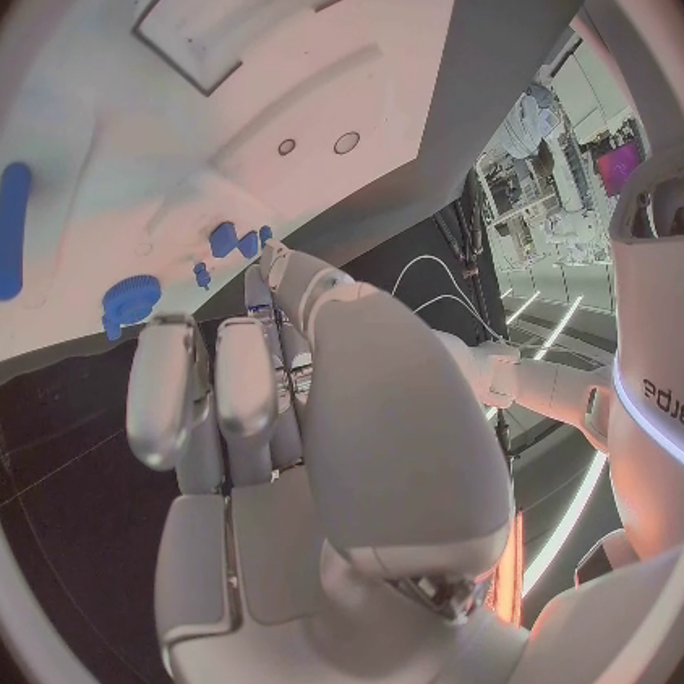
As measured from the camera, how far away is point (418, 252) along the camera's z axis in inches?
25.49

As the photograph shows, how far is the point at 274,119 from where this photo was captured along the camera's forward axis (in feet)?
0.312

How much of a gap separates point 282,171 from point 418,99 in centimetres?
12.0

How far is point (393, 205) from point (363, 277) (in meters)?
0.324

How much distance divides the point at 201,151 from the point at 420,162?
0.259 m

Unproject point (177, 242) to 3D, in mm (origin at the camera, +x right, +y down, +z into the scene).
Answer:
(-137, -65, 143)

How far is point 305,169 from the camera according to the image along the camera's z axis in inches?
6.03

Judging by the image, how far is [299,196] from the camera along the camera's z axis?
18.9cm

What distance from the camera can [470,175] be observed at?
0.509 meters

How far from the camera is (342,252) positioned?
0.515 metres

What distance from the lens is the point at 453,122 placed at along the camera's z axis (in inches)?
6.68

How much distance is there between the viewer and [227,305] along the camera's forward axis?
42.6 cm

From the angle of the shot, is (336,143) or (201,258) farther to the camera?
(201,258)

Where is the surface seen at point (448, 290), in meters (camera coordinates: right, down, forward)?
(0.348, -0.132, 0.656)

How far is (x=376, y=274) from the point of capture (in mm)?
671

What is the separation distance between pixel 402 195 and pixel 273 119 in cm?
29.4

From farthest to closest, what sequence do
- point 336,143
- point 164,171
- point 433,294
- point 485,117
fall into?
1. point 433,294
2. point 485,117
3. point 336,143
4. point 164,171

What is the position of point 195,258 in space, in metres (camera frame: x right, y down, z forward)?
(-0.146, -0.065, 0.182)

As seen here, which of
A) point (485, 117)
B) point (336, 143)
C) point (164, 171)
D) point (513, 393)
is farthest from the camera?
point (513, 393)

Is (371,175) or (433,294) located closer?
(371,175)

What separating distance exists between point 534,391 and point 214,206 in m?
0.557

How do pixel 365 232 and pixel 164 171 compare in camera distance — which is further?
pixel 365 232

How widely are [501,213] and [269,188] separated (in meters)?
3.592
